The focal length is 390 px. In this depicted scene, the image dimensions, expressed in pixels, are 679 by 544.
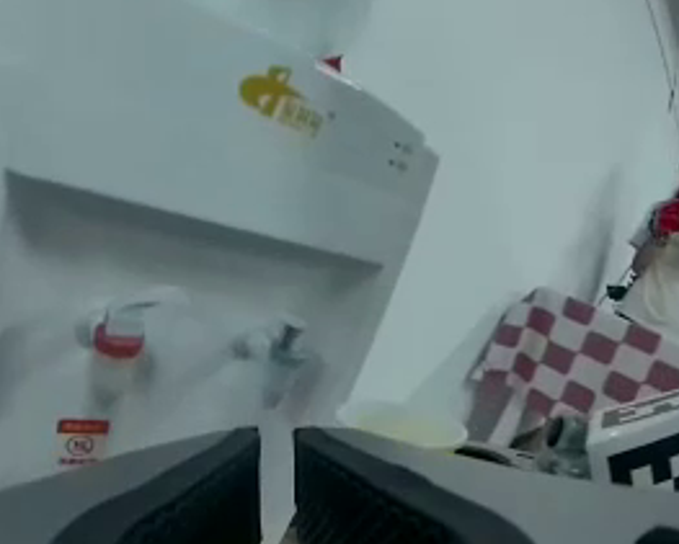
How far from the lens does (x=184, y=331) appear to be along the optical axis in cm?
23.9

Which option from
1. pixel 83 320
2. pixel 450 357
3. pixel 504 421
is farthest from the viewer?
pixel 504 421

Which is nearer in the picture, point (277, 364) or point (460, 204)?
point (277, 364)

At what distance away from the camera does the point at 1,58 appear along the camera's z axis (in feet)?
0.346

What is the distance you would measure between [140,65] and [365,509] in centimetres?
18.1

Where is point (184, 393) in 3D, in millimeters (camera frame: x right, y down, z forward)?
(-107, 88, 255)

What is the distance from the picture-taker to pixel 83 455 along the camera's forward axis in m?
0.219

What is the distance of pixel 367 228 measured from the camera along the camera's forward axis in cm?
26.1

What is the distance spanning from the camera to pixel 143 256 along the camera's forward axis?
8.05 inches

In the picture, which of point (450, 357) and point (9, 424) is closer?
point (9, 424)

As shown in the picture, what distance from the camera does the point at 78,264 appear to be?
0.181 meters

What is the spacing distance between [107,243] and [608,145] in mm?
1631

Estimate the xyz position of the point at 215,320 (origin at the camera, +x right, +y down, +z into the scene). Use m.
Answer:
(-0.082, 0.034, 0.251)

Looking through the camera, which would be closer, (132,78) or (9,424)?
(132,78)

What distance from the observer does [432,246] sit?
779 mm

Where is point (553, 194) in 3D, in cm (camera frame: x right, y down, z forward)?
(62.5, -21.5, 107.7)

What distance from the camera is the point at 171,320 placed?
23.1 cm

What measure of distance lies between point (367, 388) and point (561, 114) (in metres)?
0.879

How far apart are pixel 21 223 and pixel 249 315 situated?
6.23 inches

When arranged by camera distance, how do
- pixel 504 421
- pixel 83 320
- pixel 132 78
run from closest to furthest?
pixel 132 78
pixel 83 320
pixel 504 421

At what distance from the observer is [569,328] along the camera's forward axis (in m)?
0.971

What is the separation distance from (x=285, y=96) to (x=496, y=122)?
73.8 cm

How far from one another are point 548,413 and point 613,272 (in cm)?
127.1
